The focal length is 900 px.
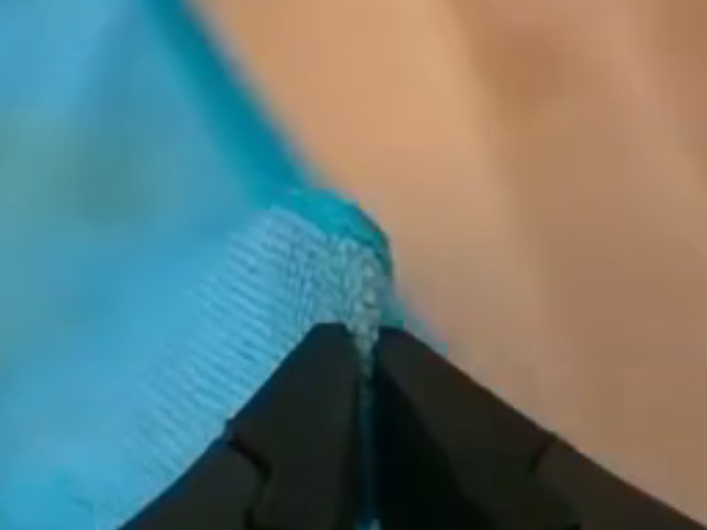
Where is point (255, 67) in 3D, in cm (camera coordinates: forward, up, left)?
(19.8, 4.4, 2.2)

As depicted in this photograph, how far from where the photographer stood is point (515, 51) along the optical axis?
20.2 centimetres

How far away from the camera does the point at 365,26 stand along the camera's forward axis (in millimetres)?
201

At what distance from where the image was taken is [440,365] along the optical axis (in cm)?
9.4

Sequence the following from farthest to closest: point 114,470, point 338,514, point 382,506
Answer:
point 114,470 → point 382,506 → point 338,514

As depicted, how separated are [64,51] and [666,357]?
5.70 inches

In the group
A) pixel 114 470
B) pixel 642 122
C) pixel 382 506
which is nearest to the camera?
pixel 382 506

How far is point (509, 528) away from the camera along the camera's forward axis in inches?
2.47

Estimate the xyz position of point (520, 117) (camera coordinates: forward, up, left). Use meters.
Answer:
(0.198, 0.033, -0.036)

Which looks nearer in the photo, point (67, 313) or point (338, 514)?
point (338, 514)

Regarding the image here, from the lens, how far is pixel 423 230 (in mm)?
190

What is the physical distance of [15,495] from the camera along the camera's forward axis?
17.3 centimetres

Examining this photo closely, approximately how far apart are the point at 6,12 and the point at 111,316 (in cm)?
7.7

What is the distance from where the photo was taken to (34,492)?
0.17 metres

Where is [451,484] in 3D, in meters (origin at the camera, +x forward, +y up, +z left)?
(0.071, -0.017, -0.007)

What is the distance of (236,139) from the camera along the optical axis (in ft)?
0.63

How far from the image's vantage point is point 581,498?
0.07 m

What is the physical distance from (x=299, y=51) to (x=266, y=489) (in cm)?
14.8

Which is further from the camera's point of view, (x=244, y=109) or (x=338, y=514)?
(x=244, y=109)

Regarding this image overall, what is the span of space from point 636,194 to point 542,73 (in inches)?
1.32
